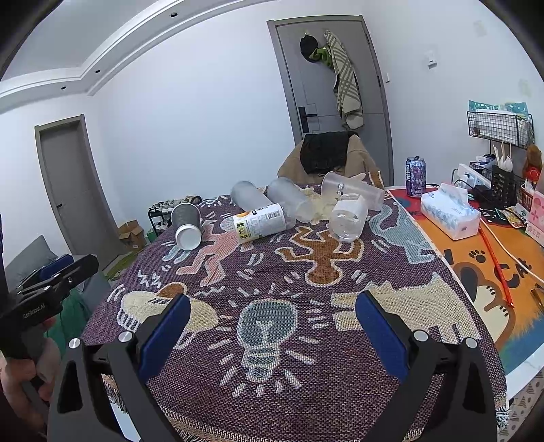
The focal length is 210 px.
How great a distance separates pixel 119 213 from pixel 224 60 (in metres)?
2.32

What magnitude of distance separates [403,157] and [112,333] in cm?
195.1

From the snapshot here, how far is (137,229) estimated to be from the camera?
2318 mm

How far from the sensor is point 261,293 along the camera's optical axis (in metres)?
0.31

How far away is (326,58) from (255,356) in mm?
1938

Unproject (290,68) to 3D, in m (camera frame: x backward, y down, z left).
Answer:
(-1.379, -1.402, -0.158)

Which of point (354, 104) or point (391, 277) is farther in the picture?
point (354, 104)

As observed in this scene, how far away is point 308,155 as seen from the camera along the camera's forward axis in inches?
42.76

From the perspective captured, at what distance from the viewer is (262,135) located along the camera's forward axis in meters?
1.72

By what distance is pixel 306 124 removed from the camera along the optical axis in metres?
1.62

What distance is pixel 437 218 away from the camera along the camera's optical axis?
0.34m

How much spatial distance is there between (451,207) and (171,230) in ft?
2.37

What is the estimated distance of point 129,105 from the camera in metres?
1.61

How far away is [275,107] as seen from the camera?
158.0 cm

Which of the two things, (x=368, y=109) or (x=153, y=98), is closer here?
(x=368, y=109)

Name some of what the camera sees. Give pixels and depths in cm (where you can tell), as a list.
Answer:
- small clear cup (348, 217)
- tissue box (448, 212): 30.5 cm
- wire rack (500, 125)
- drink can (415, 177): 46.6 cm
- labelled clear cup (259, 223)
- dark grey cup (186, 221): 47.5 cm

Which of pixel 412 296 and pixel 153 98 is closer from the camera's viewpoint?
pixel 412 296

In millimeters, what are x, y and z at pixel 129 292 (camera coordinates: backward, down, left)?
(-350, 125, 298)
